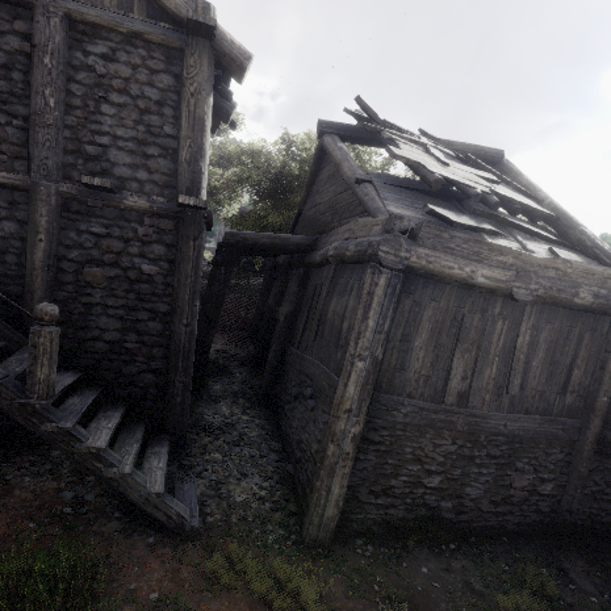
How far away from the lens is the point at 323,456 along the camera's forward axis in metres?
6.56

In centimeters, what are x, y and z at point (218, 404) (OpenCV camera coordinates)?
(-225, 257, 1059)

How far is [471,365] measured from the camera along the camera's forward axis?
7348 mm

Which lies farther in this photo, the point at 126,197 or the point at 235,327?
the point at 235,327

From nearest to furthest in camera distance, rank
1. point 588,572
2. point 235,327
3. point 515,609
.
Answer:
point 515,609 → point 588,572 → point 235,327

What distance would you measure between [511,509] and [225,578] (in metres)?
5.54

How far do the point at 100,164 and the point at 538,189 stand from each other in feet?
31.4

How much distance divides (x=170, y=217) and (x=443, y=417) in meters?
6.10

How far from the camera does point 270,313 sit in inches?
518

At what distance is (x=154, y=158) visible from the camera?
7886 mm

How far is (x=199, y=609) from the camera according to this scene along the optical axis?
493 centimetres

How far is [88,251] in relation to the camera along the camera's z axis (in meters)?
7.59

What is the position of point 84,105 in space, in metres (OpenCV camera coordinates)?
(-3.80, -3.39, 7.53)

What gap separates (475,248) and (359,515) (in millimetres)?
4939

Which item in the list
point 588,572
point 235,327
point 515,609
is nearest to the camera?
point 515,609

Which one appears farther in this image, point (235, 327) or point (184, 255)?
point (235, 327)

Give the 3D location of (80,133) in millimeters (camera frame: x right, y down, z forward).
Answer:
(-3891, -2931, 7519)

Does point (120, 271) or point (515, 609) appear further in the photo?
point (120, 271)

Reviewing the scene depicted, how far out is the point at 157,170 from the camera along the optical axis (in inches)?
311

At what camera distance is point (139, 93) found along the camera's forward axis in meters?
7.77

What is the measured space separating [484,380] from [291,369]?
442 cm

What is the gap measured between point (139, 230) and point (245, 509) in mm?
5345

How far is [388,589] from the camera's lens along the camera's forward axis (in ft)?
18.8
